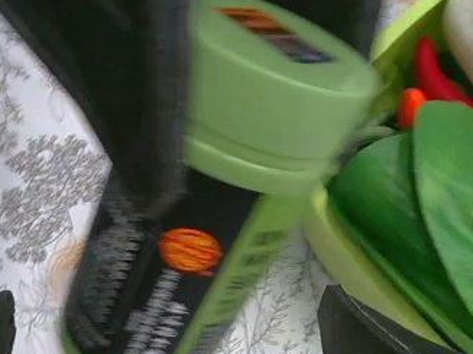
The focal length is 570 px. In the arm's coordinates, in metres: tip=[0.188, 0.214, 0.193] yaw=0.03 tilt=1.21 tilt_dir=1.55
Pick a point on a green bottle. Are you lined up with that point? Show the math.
Green bottle: pixel (282, 91)
Going straight down, the gripper lands at: (167, 304)
Error right in the image ≈ 0.014 m
Error up in the image ≈ 0.028 m
Image right, in the arm's axes = (cos(yaw), sin(yaw)) = (cos(0.03), sin(0.03)) = (1.000, 0.030)
Image up, in the arm's axes = (-sin(yaw), cos(yaw)) = (-0.030, 1.000)
Move = error right × image right + error up × image up = 0.014 × (1.000, 0.030) + 0.028 × (-0.030, 1.000) = (0.013, 0.028) m
Goal = tip + move = (0.188, 0.214) + (0.013, 0.028) = (0.201, 0.242) m
Length of the move = √(0.013² + 0.028²) = 0.031 m
Lined up (within 0.02 m)? 0.031 ≥ 0.02, so no
